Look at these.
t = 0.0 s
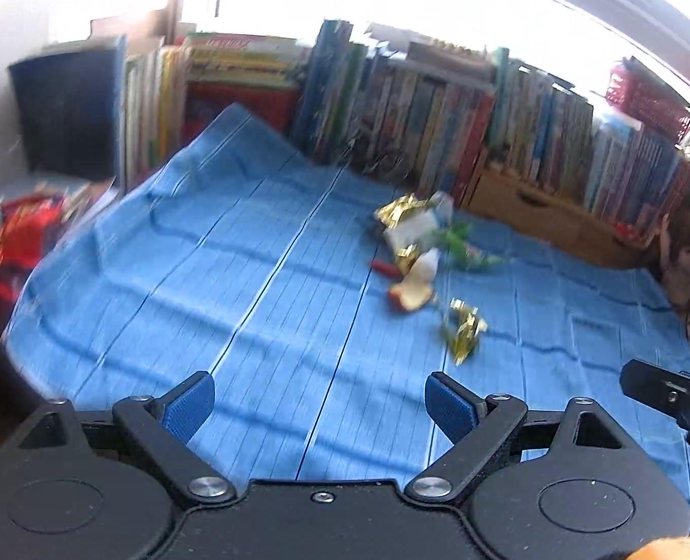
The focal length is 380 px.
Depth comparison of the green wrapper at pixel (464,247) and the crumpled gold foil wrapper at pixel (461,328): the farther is the green wrapper.
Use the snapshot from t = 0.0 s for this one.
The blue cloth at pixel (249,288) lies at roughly 431 mm from the camera.
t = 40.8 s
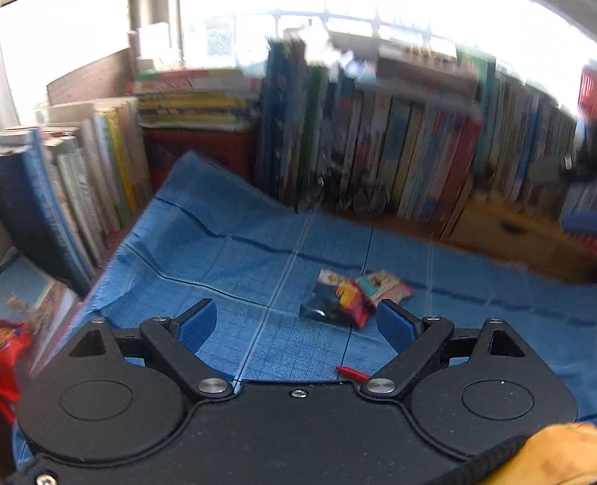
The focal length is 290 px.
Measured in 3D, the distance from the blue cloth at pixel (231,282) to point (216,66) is 336 mm.
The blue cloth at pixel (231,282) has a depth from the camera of 393 mm.
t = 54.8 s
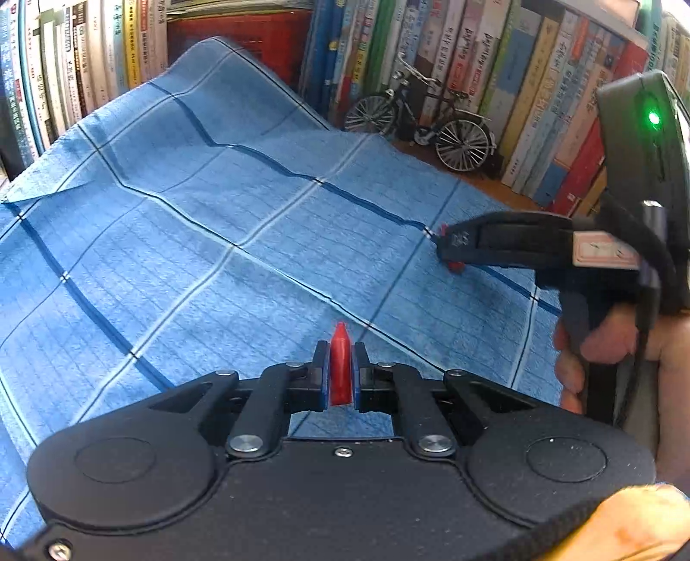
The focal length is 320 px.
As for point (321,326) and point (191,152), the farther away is point (191,152).
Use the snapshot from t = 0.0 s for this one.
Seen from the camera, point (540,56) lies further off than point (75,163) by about 229 mm.
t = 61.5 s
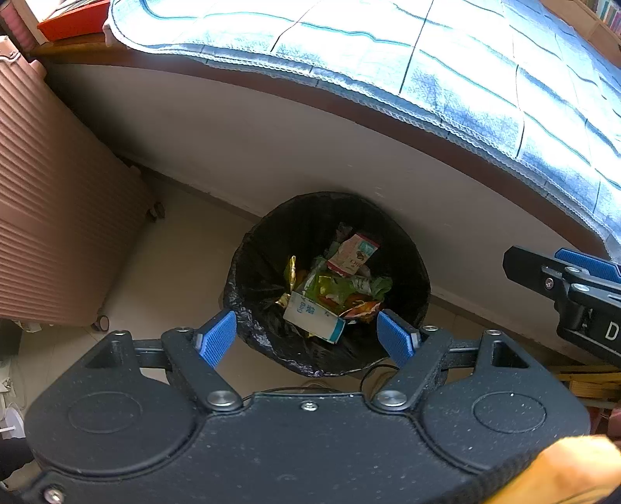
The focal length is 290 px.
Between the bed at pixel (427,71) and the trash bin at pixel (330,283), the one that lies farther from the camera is the trash bin.
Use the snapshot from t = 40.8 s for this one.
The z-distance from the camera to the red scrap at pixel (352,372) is 308 mm.
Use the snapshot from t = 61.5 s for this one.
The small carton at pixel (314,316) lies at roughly 551 mm from the camera.
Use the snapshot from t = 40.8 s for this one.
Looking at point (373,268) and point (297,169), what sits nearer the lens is point (373,268).
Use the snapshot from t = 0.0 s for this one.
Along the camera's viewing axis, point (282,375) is 354 mm out.
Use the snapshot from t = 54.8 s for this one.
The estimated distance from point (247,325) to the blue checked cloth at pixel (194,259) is 69 mm.
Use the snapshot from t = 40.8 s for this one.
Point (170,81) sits 408 mm from the camera.
